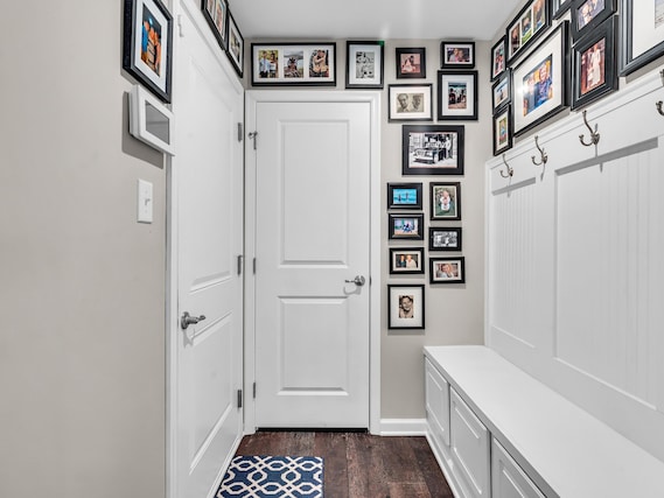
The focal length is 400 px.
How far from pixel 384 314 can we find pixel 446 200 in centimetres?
81

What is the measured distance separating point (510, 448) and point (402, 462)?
42.1 inches

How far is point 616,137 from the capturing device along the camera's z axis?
1.29 m

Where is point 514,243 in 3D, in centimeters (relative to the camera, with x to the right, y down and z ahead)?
(95, -3, 210)

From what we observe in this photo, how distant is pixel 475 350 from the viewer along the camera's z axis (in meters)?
2.38

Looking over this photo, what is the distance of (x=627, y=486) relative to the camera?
101cm

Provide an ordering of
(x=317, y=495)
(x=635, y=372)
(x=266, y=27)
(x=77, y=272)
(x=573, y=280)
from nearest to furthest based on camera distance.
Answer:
(x=77, y=272), (x=635, y=372), (x=573, y=280), (x=317, y=495), (x=266, y=27)

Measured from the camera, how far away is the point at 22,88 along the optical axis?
2.40 feet

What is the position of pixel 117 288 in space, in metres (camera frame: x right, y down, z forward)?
(-0.57, 0.10, 1.07)

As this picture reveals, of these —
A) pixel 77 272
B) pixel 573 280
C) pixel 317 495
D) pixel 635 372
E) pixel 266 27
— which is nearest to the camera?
pixel 77 272

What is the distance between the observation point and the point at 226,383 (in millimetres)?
2131

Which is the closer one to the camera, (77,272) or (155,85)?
(77,272)

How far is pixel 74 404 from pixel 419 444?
2.02m

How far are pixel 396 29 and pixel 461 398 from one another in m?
2.08

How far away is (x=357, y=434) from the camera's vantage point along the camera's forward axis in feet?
8.18

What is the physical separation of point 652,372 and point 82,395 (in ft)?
4.95

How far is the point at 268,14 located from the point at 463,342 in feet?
7.38

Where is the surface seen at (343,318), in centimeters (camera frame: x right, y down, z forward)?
(7, 44, 251)

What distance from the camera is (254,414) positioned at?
2.51 m

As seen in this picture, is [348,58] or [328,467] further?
[348,58]

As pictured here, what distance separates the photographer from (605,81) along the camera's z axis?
1.39 meters

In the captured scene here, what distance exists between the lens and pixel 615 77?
1.34m
